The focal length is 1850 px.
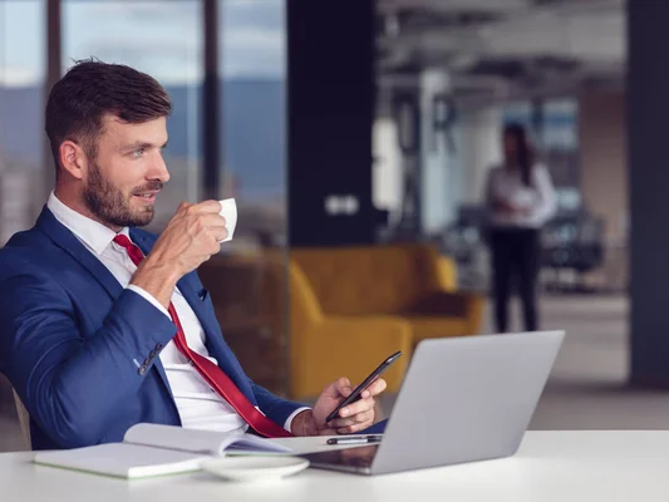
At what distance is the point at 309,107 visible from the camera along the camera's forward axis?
1489cm

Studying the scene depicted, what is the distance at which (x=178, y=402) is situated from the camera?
3.49 metres

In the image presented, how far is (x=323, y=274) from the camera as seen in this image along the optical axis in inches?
502

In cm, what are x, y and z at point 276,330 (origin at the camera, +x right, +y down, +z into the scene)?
(-32, 44, 1014)

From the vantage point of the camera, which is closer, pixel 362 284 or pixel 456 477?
pixel 456 477

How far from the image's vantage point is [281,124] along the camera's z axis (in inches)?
399

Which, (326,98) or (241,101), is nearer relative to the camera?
(241,101)

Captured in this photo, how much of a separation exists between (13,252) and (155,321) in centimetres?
40

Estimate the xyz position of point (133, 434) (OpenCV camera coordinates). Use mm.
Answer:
(-312, 286, 2873)

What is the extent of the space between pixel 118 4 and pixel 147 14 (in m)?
0.21

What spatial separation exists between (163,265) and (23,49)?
20.9 ft

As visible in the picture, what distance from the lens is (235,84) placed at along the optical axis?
10264 mm

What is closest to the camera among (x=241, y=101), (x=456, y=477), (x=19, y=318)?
(x=456, y=477)

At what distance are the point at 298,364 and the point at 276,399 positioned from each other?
745 centimetres

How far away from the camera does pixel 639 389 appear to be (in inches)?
491

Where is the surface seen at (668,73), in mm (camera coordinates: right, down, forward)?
(2237, -1190, 12429)

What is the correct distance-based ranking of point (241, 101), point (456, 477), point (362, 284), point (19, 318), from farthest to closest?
point (362, 284), point (241, 101), point (19, 318), point (456, 477)

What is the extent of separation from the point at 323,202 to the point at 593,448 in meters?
12.0

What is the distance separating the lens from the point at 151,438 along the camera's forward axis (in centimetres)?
283

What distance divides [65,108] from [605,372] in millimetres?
10833

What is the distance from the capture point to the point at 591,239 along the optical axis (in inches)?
1080

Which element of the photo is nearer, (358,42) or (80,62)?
(80,62)

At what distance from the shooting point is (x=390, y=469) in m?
2.59
